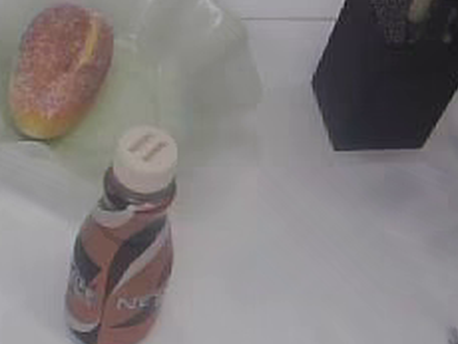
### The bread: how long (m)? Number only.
0.096

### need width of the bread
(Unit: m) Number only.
0.058

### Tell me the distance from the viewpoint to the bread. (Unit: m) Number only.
0.657

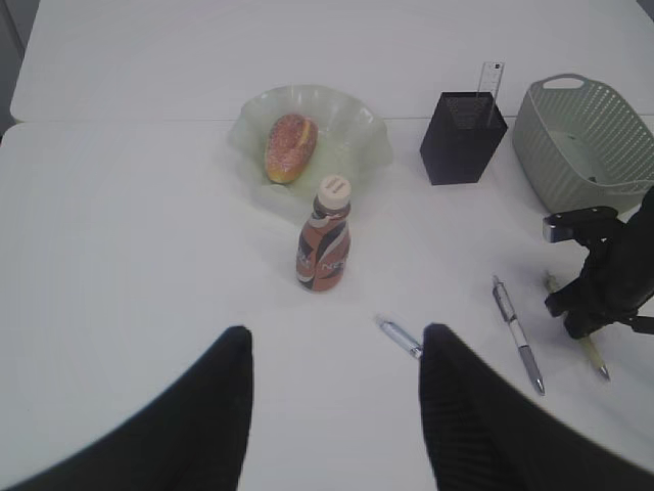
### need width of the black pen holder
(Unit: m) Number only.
0.093

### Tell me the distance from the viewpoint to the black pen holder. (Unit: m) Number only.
0.631

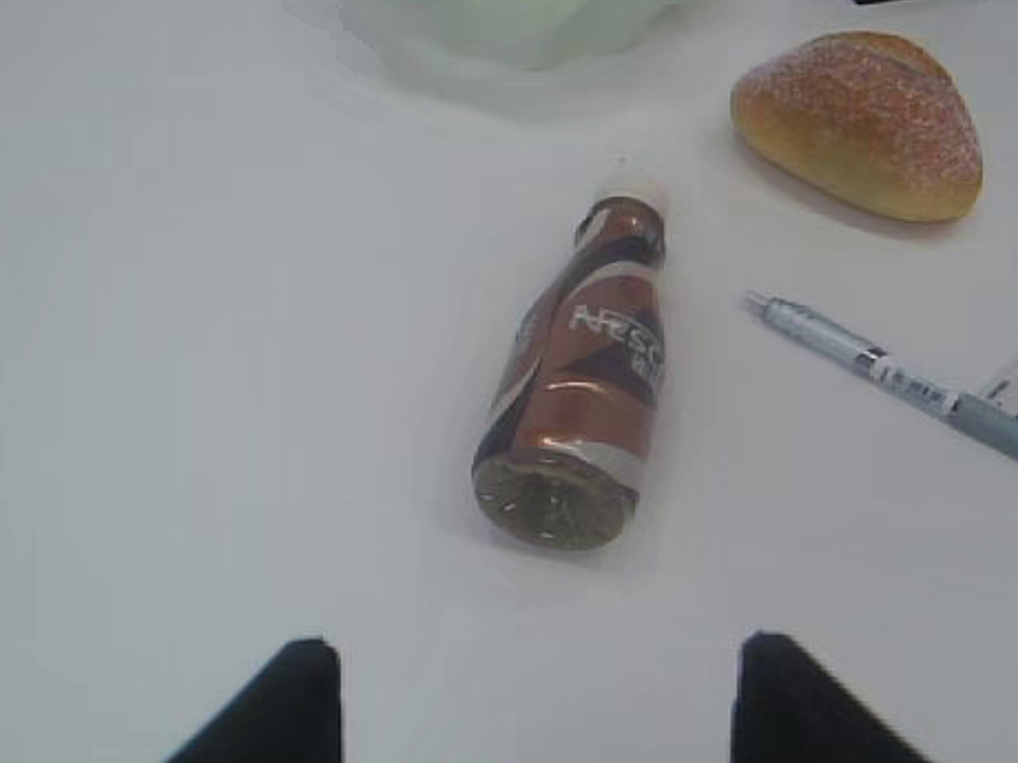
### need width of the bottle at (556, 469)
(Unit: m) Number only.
0.054

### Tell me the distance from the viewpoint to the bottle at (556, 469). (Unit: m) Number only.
0.354

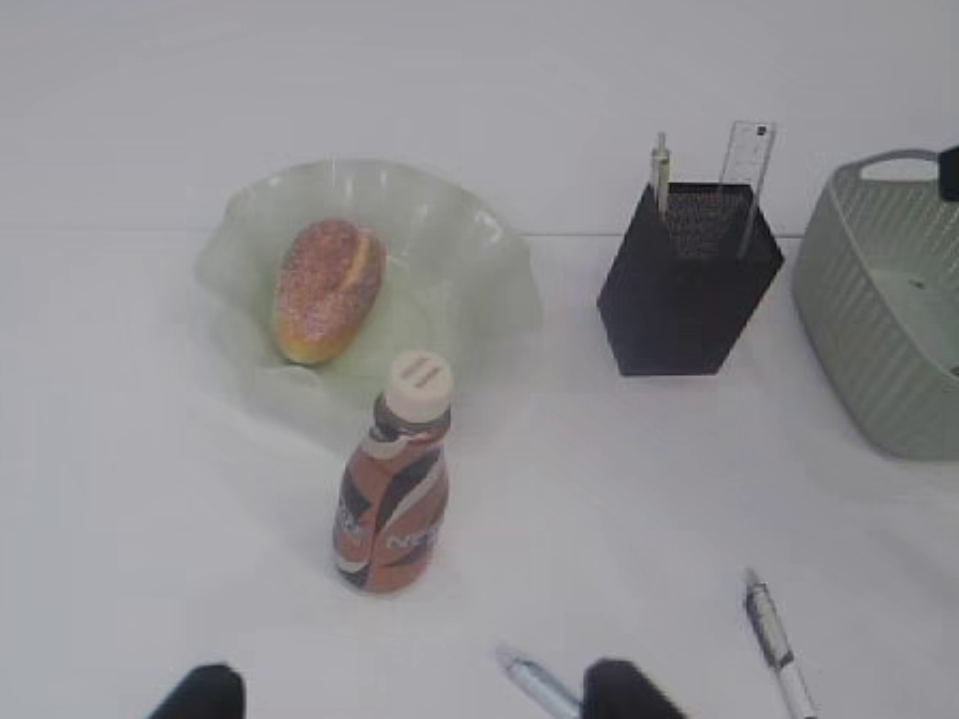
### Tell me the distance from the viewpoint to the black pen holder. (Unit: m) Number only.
0.657

